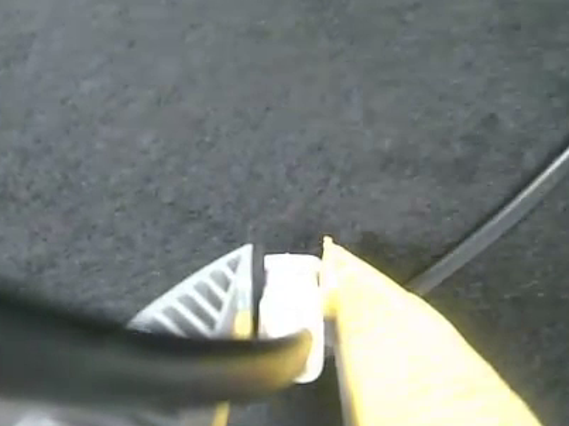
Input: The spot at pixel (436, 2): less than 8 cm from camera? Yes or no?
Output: no
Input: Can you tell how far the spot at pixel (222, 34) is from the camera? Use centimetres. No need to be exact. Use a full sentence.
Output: In this image, the depth of the spot at pixel (222, 34) is roughly 12 cm.
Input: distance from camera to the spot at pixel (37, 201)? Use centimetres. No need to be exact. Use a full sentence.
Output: Seen from the camera, the spot at pixel (37, 201) lies at a depth of 13 cm.
